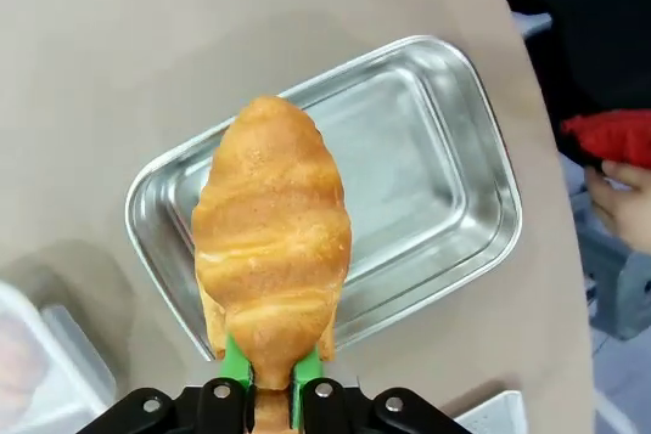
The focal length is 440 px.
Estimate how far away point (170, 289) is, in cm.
21.4
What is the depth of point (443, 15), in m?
0.23
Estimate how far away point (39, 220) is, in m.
0.26
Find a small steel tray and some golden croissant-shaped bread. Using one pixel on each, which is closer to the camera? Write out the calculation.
Small steel tray: at (428, 157), depth ≈ 24.7 cm
Golden croissant-shaped bread: at (271, 236), depth ≈ 11.7 cm
Comparison: 11.7 < 24.7
Closer: golden croissant-shaped bread
